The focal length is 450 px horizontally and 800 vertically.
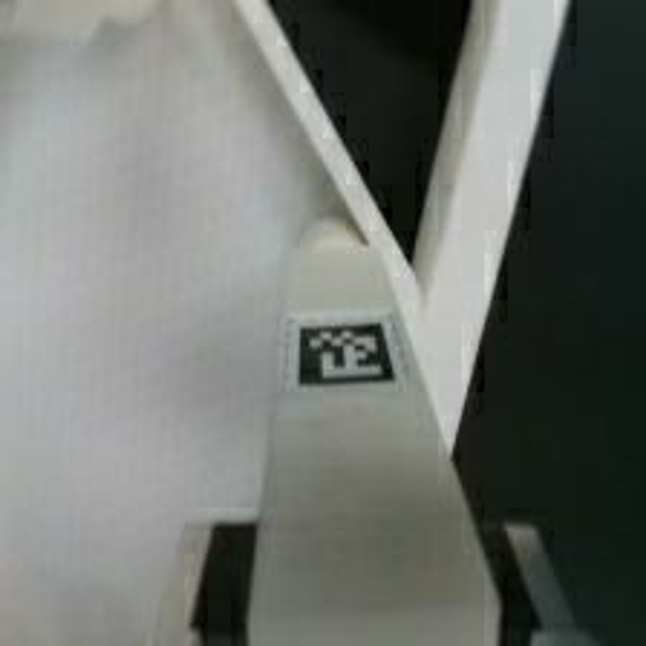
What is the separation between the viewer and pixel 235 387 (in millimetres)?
186

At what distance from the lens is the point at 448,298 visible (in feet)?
0.51

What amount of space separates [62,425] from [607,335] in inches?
8.92

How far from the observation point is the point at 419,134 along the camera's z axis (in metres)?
0.18

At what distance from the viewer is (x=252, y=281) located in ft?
0.59

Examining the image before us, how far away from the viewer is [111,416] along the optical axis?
7.39 inches

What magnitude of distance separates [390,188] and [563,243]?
0.07 meters

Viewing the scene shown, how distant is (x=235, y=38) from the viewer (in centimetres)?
16.5

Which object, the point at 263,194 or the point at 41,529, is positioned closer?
the point at 263,194

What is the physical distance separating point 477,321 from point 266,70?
0.09 metres

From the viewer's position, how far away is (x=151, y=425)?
18.9cm

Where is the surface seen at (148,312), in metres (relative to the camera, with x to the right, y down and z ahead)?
(-0.071, -0.001, 0.181)

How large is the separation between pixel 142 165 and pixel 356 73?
0.08 meters

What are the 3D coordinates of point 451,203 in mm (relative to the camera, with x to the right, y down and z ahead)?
(41, -21, 151)

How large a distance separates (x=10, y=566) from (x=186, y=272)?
0.11 metres

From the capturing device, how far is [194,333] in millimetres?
183

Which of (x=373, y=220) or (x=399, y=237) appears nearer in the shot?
(x=373, y=220)

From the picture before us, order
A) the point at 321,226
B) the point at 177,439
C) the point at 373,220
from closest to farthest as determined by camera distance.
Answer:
the point at 373,220
the point at 321,226
the point at 177,439

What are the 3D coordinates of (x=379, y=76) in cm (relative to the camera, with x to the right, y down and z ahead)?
(1.9, -5.1, 17.2)

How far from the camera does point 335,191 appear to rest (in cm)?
17.4

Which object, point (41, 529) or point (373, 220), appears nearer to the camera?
point (373, 220)

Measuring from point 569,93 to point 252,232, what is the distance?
0.12 meters

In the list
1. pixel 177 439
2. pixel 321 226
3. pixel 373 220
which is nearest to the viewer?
pixel 373 220
